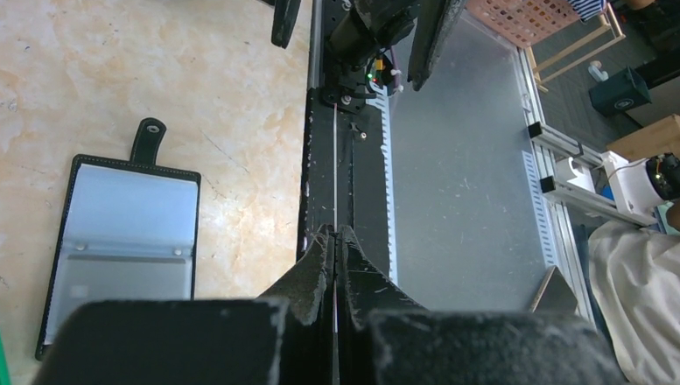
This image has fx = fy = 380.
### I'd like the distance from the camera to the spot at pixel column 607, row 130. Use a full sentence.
The image puts the spot at pixel column 607, row 130 at a depth of 363.1 cm.

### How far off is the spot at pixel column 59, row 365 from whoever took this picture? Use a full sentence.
The z-distance from the camera to the spot at pixel column 59, row 365 is 3.0 cm.

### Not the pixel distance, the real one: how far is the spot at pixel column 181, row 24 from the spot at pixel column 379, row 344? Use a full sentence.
Going straight from the spot at pixel column 181, row 24 to the spot at pixel column 379, row 344 covers 46.0 cm.

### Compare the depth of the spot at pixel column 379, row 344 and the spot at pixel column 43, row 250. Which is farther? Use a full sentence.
Between the spot at pixel column 379, row 344 and the spot at pixel column 43, row 250, the greater distance from the camera belongs to the spot at pixel column 43, row 250.

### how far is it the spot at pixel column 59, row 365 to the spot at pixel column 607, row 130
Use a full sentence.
The spot at pixel column 59, row 365 and the spot at pixel column 607, row 130 sit about 448.7 cm from each other.

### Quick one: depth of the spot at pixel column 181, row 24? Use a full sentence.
The depth of the spot at pixel column 181, row 24 is 41.0 cm.

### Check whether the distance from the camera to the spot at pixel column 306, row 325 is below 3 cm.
No.

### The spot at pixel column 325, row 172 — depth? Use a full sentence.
Looking through the camera, the spot at pixel column 325, row 172 is about 45.4 cm away.

